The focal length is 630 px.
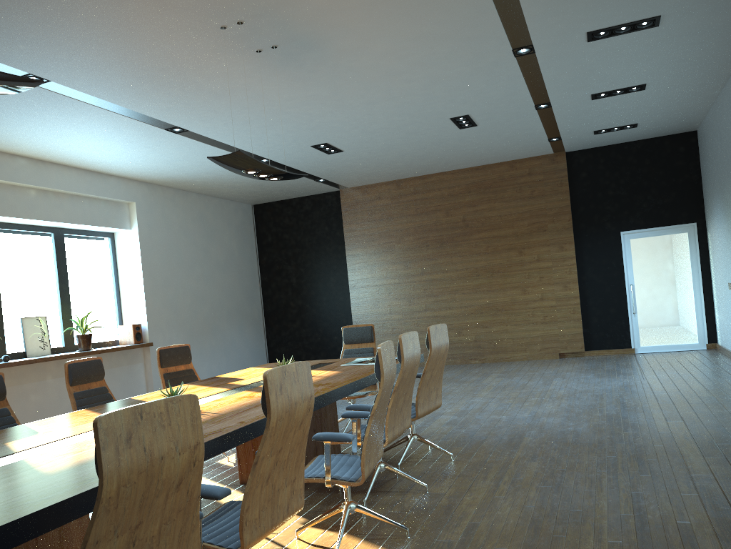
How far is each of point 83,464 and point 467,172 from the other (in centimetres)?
1033

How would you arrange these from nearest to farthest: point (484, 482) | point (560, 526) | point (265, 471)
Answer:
1. point (265, 471)
2. point (560, 526)
3. point (484, 482)

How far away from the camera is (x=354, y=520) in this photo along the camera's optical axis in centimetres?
400

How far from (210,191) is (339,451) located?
7.43 metres

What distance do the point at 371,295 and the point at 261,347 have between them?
2.74 m

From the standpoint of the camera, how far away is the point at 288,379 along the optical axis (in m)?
2.73

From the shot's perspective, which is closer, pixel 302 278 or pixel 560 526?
pixel 560 526

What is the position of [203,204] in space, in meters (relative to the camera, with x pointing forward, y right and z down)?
(12.07, -3.10, -1.89)

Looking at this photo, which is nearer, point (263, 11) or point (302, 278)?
point (263, 11)

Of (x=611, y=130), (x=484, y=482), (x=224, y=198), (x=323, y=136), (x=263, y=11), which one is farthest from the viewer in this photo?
(x=224, y=198)

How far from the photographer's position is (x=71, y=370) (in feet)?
16.8

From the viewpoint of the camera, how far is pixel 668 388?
24.6ft

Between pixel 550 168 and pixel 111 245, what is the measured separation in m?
7.76

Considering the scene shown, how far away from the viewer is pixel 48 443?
3.27 meters

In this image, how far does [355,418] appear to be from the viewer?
3.94 m

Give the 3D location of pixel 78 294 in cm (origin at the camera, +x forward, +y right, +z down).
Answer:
(968, -440, -14)

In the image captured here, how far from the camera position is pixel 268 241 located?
13671 mm

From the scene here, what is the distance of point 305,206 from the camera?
1332 centimetres

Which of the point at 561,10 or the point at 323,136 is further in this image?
the point at 323,136

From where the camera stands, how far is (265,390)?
102 inches

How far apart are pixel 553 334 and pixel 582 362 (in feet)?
3.40

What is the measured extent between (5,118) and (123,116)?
1204 millimetres

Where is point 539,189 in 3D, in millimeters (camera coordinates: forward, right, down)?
(11541, 3172, -2077)
